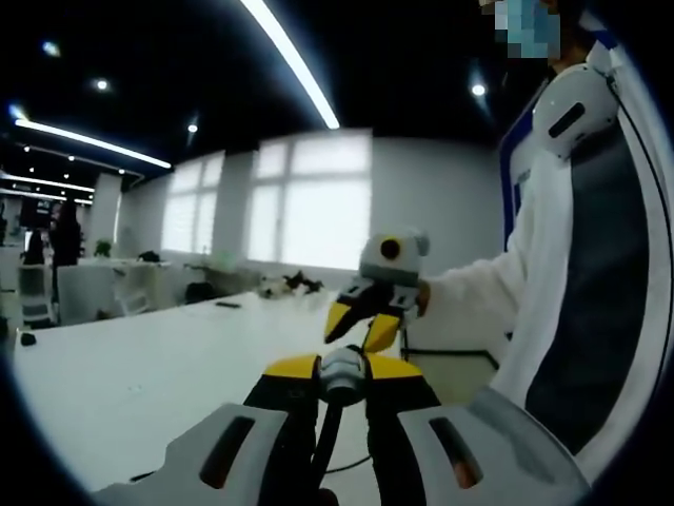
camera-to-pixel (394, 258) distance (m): 0.26
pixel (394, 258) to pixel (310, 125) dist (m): 2.91
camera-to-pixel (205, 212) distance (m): 2.95
